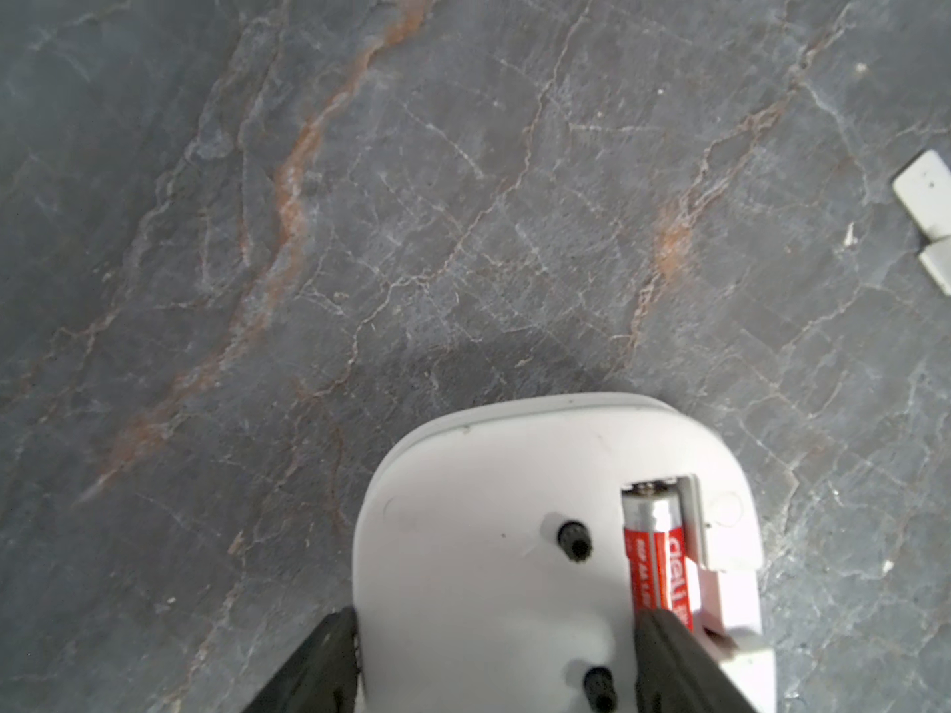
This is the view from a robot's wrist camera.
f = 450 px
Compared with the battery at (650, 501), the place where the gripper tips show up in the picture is lower.
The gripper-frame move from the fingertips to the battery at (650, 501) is 3 centimeters right, 3 centimeters up and 1 centimeter forward.
